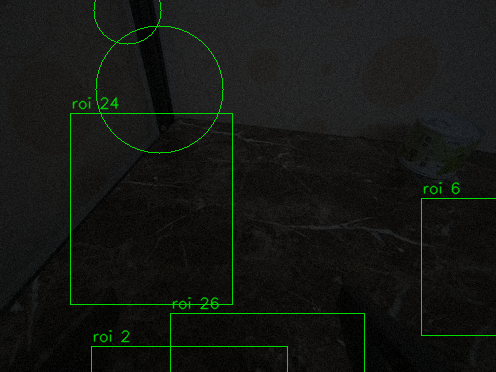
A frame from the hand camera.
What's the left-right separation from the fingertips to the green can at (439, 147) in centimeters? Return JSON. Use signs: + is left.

{"left_cm": -28.5}

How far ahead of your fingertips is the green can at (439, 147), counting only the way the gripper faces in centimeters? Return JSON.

{"estimate_cm": 21.4}

